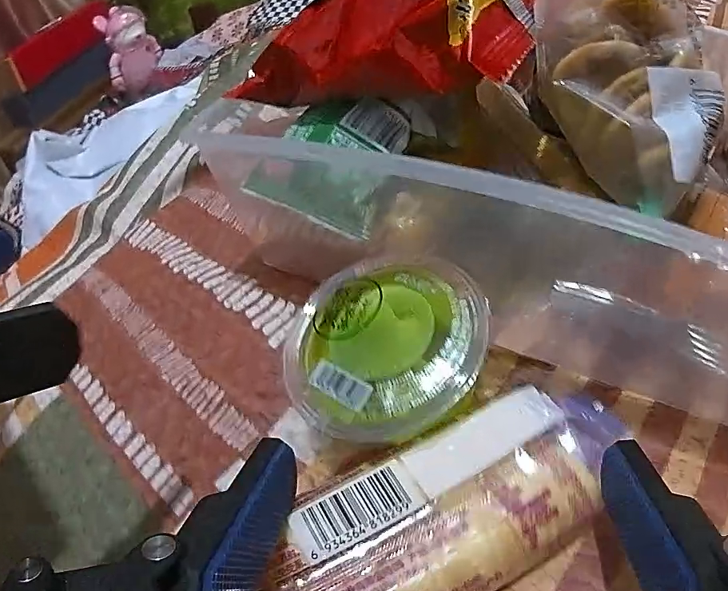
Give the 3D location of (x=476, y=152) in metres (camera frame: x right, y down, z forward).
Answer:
(0.041, -0.054, 0.178)

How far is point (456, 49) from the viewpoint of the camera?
124mm

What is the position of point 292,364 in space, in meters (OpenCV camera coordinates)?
(-0.020, 0.019, 0.137)

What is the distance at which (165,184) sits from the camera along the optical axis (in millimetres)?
289

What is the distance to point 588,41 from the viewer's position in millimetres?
111

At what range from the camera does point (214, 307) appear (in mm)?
196

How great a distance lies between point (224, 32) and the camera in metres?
0.982

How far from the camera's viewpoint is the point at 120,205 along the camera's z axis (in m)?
0.310

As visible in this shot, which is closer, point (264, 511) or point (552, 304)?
point (264, 511)

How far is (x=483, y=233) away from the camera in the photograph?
118mm

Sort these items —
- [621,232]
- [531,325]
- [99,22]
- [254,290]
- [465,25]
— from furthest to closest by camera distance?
[99,22] → [254,290] → [531,325] → [465,25] → [621,232]

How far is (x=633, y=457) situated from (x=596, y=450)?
0.015m

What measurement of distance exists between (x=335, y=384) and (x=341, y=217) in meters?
0.051

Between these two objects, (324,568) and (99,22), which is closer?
(324,568)

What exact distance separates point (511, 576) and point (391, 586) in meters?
0.028

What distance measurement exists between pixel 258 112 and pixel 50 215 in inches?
21.78

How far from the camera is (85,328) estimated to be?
205 mm

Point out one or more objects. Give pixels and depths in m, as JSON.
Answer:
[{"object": "roll", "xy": [412, 555], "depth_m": 0.096}, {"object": "cup", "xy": [388, 351], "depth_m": 0.125}]
